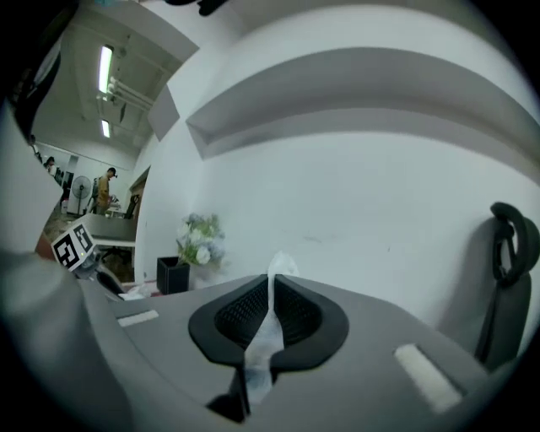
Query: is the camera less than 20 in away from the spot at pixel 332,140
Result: yes
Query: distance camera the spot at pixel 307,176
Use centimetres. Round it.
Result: 32 cm
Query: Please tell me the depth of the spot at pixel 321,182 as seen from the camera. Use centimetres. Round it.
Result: 30 cm
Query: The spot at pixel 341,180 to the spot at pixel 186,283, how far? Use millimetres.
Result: 577 mm
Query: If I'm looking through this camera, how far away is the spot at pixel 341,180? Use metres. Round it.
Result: 0.28 m
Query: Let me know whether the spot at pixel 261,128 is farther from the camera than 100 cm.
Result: no
